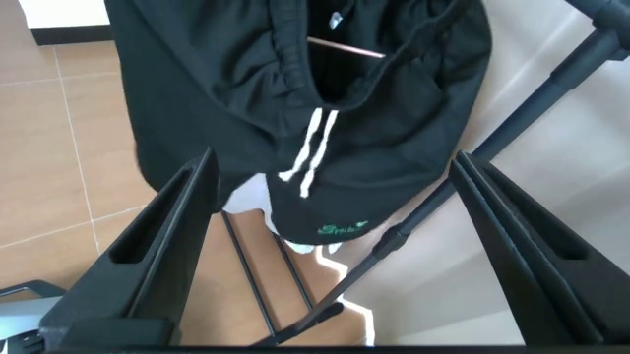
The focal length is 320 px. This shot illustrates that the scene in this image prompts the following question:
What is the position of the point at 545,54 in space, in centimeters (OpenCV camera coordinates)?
(33.6, -17.5, 44.6)

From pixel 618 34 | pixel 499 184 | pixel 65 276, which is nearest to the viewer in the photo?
pixel 499 184

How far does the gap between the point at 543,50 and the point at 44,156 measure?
1618 millimetres

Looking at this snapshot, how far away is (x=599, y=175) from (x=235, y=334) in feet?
3.639

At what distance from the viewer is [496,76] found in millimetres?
520

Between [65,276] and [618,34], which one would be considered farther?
[65,276]

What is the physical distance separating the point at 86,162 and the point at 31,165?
179 millimetres

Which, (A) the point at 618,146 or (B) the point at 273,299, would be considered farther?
(B) the point at 273,299

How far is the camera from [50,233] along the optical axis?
1106 millimetres

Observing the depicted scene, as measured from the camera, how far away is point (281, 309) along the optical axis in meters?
1.181

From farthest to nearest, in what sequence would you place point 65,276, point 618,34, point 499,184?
point 65,276, point 618,34, point 499,184

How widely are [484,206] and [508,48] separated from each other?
19.12 inches

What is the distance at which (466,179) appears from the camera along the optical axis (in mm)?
139

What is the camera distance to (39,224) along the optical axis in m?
1.112

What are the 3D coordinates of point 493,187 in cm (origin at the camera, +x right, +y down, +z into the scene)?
(7.2, 0.4, 12.4)

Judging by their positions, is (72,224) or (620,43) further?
(72,224)

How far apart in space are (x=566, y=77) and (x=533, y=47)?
11.3 cm

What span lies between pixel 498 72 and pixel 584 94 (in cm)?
12.3

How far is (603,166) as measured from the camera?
452 millimetres

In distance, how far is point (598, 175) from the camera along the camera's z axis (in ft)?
1.513

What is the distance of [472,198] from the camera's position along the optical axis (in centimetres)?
13.4

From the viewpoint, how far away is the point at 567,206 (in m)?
0.517

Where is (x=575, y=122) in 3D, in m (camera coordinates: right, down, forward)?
(0.388, -0.080, 0.457)
